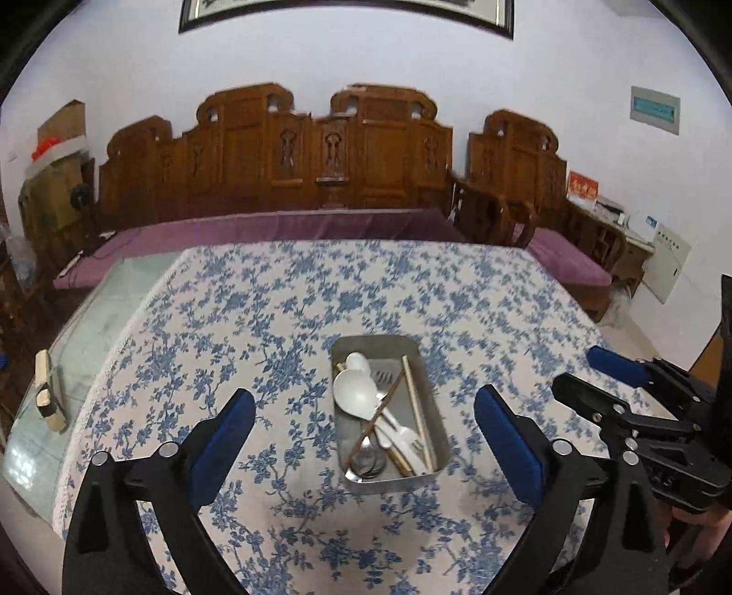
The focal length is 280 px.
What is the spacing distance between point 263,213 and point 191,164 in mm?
525

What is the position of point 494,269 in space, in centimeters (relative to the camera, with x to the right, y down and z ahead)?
(34.4, -11.1, 69.0)

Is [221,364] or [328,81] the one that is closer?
[221,364]

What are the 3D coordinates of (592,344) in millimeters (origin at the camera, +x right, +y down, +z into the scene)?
(510, 74, 478)

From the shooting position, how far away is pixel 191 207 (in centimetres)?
120.0

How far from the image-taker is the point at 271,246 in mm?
716

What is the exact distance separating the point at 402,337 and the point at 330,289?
0.229m

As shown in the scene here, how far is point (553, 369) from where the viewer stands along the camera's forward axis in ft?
1.393

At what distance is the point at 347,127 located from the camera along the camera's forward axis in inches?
45.01

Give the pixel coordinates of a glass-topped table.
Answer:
(114,301)

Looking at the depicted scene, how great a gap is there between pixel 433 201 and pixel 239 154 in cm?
100.7

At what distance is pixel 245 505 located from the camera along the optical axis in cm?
24.2

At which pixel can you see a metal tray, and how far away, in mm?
(438, 430), 308 mm

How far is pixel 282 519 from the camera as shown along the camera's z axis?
0.775 ft

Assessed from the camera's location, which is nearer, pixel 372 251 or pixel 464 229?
pixel 372 251

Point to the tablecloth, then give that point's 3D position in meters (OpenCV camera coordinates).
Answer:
[274,320], at (-0.165, 0.016, 0.491)

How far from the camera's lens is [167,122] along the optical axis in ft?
3.198

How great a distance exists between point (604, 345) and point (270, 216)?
132.1cm

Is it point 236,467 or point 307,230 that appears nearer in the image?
point 236,467

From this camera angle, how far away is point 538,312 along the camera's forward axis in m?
0.558
